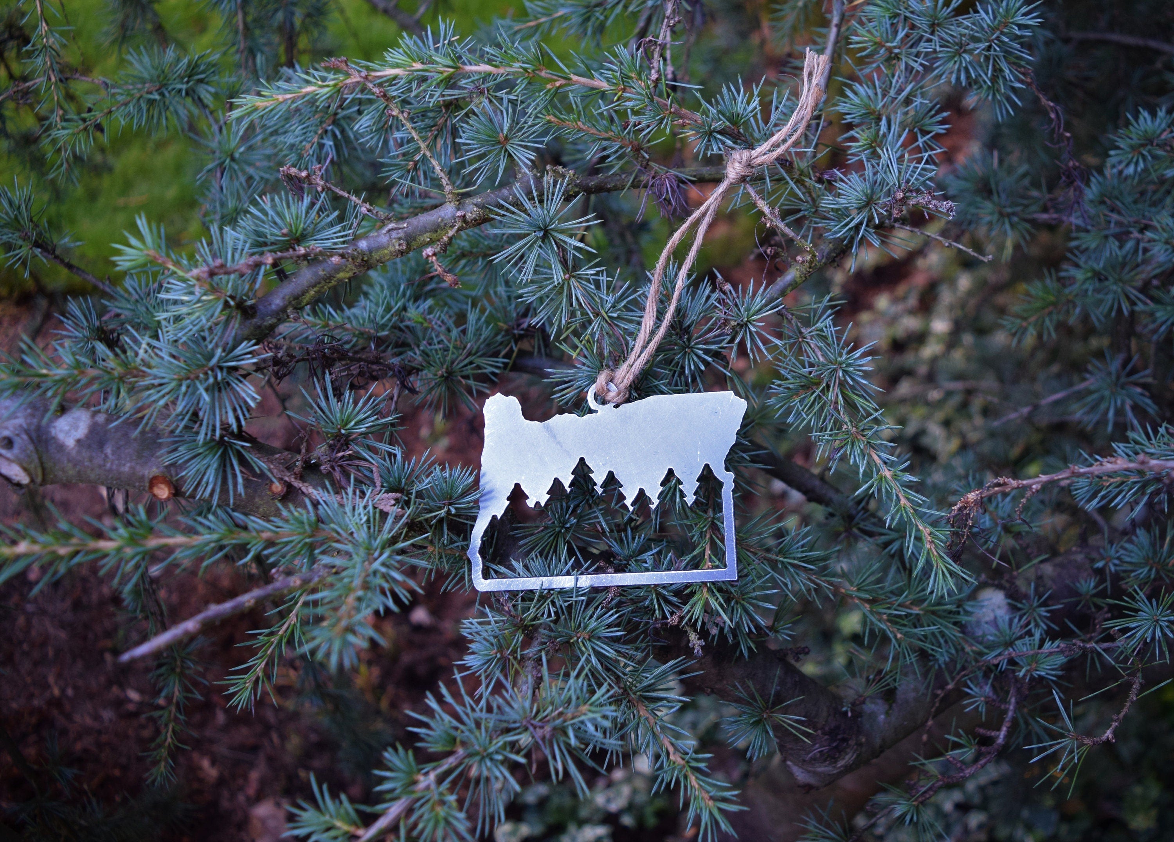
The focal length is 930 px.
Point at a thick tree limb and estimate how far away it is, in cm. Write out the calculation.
Location: (425, 233)
Edges: (237, 331), (721, 167)
Size in pixels = √((721 − 237)² + (331 − 167)²) = 511 px
True size ≈ 16.0 cm
Depth = focal length × true size ÷ size in pixels = 930 × 16.0 ÷ 511 = 29.1 cm
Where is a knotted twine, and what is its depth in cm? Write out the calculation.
Location: (701, 222)
Edges: (599, 395), (824, 56)
Size in pixels = √((824 − 599)² + (395 − 56)²) = 407 px
True size ≈ 12.2 cm
Depth = focal length × true size ÷ size in pixels = 930 × 12.2 ÷ 407 = 27.9 cm
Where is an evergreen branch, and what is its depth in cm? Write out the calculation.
Location: (472, 69)
Edges: (240, 101), (743, 136)
Size in pixels = √((743 − 240)² + (136 − 101)²) = 504 px
True size ≈ 15.7 cm
Depth = focal length × true size ÷ size in pixels = 930 × 15.7 ÷ 504 = 29.0 cm
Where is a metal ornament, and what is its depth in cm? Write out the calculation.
Location: (607, 451)
Edges: (483, 489), (731, 444)
Size in pixels = √((731 − 483)² + (489 − 444)²) = 252 px
True size ≈ 7.6 cm
Depth = focal length × true size ÷ size in pixels = 930 × 7.6 ÷ 252 = 28.0 cm
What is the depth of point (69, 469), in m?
0.30
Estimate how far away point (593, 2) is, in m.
0.37
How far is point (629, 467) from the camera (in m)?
0.28
